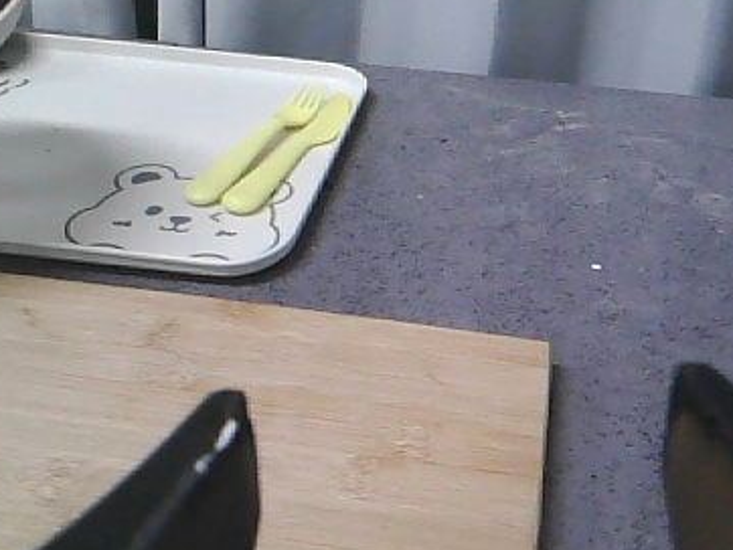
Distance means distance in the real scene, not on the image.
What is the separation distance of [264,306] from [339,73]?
0.289m

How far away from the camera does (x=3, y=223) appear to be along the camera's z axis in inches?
21.74

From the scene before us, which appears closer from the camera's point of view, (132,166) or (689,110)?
(132,166)

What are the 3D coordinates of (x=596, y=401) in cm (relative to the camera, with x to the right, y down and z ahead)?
(10.3, 5.6, 44.6)

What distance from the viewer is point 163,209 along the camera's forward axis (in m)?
0.569

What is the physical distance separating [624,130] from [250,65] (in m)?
0.275

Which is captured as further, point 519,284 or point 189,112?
point 189,112

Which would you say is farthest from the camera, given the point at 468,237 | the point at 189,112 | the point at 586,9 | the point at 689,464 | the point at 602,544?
the point at 586,9

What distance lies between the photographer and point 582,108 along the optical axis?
2.304 ft

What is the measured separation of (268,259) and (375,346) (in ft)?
0.308

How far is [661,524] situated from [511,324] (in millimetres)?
132

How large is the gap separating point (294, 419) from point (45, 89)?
15.27 inches

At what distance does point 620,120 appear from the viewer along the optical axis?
2.256 feet

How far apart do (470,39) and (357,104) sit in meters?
0.133

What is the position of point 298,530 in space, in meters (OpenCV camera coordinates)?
(-0.023, 0.090, 0.368)

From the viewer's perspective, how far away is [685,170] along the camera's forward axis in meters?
0.626

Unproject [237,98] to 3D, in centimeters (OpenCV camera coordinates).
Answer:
(-8.9, -12.3, 69.6)

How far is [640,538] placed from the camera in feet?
1.259

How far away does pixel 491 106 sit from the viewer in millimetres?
702

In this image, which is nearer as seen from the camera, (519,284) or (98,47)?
(519,284)

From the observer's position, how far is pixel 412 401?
42.2 centimetres

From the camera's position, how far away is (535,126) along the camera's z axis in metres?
0.676

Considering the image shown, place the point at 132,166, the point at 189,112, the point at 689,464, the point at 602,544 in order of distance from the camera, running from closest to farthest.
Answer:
the point at 689,464
the point at 602,544
the point at 132,166
the point at 189,112
